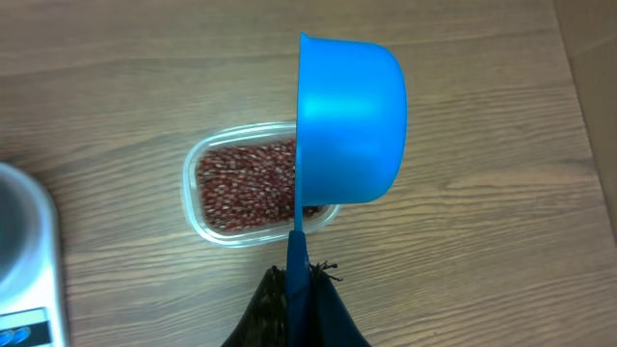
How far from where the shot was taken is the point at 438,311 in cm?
40.8

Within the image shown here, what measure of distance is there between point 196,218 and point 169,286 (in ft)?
0.38

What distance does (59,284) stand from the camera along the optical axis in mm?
329

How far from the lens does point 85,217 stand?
35.2 centimetres

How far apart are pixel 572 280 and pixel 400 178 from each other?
0.30 metres

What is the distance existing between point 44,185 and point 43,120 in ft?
0.25

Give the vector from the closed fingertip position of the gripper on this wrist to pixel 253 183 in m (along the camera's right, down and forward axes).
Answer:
(-0.060, -0.022, 0.261)

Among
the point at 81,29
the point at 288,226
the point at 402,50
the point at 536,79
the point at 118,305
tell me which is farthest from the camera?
the point at 536,79

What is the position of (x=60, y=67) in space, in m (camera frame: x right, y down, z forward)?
(-0.290, -0.123, 0.365)

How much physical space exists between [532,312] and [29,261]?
0.62 meters

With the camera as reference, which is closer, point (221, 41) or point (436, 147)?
point (221, 41)

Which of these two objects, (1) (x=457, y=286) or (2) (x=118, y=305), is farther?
(1) (x=457, y=286)

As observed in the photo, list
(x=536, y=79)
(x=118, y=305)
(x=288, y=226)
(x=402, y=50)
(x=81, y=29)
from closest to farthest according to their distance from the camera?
(x=288, y=226)
(x=118, y=305)
(x=81, y=29)
(x=402, y=50)
(x=536, y=79)

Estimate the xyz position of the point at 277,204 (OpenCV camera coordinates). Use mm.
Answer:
(-33, 37, 360)

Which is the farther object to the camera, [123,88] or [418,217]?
[418,217]

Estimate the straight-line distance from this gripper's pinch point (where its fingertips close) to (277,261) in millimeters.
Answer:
298

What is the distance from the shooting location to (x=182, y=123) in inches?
15.01

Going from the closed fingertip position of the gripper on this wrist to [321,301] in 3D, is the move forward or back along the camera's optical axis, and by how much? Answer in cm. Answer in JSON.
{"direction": "back", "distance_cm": 2.4}

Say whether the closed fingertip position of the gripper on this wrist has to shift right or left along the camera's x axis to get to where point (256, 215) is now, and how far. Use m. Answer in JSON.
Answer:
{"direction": "left", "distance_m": 0.055}

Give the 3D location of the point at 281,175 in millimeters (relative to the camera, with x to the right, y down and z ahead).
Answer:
(-29, 4, 362)

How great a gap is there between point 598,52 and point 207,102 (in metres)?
0.56

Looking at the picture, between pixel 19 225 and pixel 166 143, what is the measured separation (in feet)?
0.51

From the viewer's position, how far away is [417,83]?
0.44 m

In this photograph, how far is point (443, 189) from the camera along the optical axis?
429mm

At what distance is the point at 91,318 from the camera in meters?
0.34

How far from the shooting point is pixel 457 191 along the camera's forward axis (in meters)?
0.43

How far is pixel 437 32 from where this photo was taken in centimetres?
45.5
